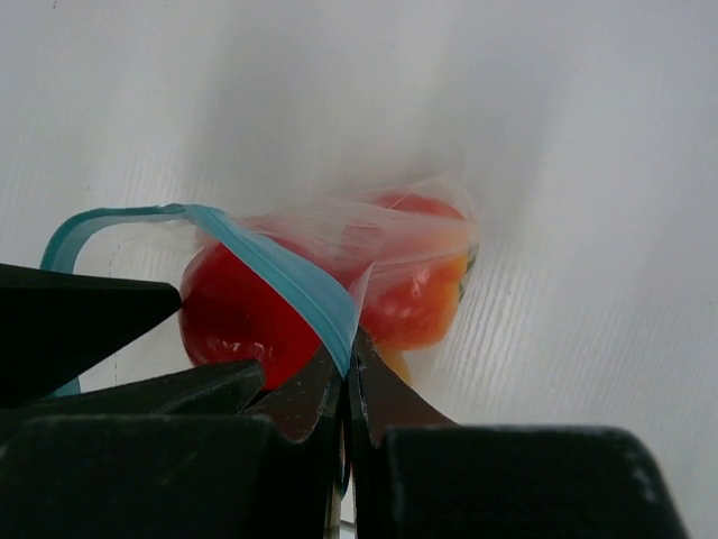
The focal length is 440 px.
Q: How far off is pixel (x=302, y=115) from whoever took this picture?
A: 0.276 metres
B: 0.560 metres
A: A
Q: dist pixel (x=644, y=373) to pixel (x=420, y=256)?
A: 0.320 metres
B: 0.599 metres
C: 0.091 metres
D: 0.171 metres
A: D
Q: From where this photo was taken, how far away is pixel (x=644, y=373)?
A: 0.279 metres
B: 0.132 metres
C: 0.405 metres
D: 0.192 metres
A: A
